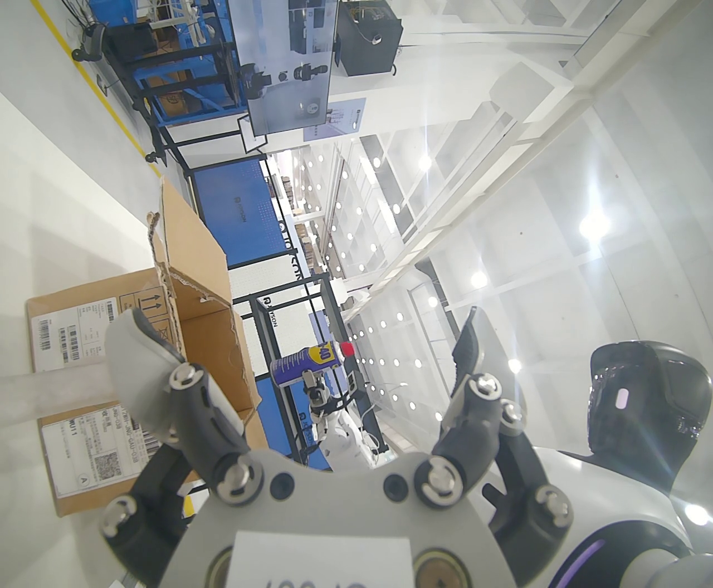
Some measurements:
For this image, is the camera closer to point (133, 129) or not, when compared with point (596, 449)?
No.
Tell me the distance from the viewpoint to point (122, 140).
2.05 m.
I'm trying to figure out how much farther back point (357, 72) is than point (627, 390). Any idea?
2.79 m.
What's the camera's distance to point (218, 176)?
3.67 m.
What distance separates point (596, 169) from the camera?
4.10 m.
